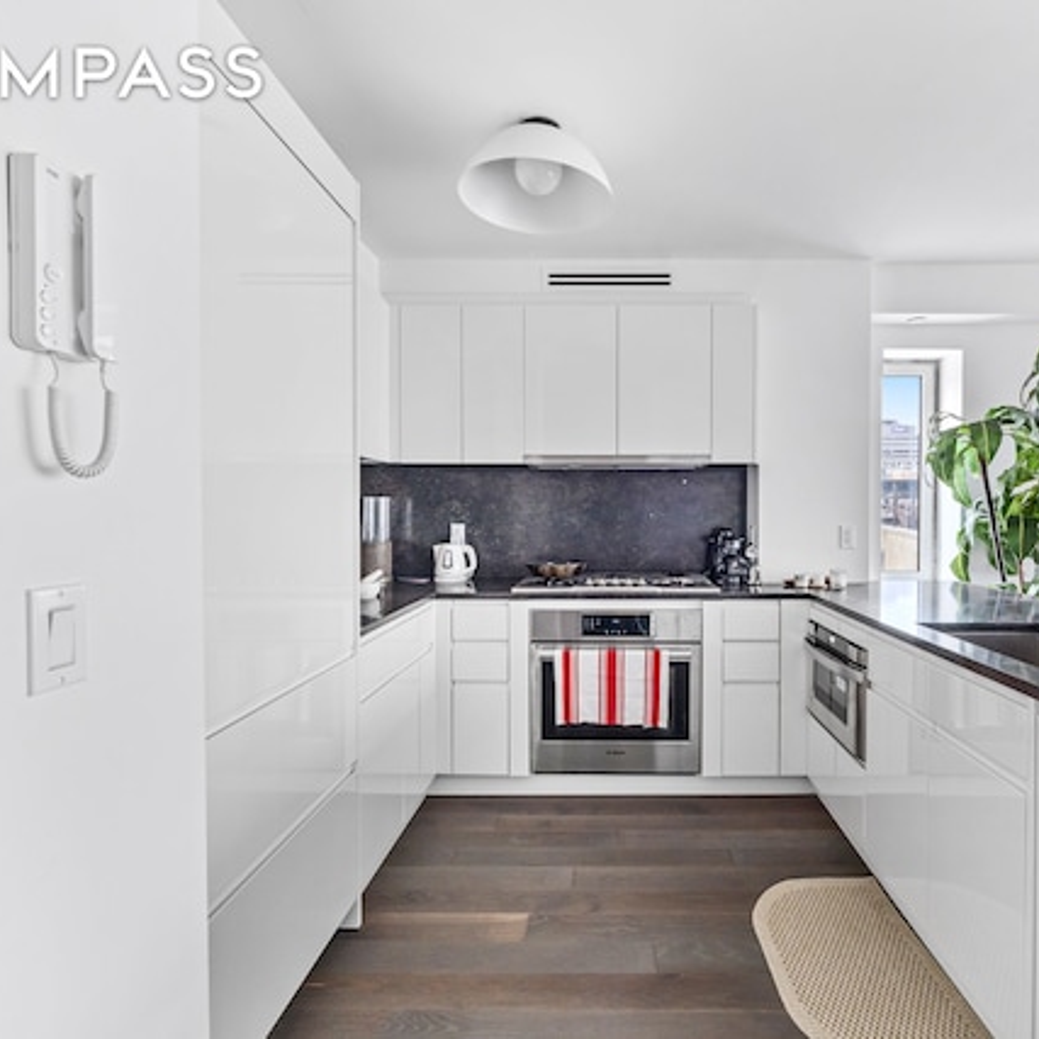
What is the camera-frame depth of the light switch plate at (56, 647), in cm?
83.5
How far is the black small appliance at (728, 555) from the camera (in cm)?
383.0
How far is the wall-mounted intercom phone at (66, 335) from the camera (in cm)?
82.4
